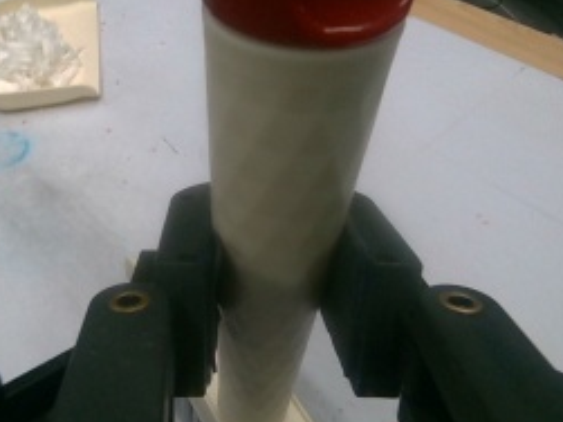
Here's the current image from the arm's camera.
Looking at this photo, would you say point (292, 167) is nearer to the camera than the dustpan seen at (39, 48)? yes
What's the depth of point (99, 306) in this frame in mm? 67 mm
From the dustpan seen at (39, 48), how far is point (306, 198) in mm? 418 mm
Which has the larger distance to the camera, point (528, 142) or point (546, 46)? point (546, 46)
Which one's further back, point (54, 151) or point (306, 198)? point (54, 151)
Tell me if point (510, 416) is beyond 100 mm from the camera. no
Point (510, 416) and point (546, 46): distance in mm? 533 mm
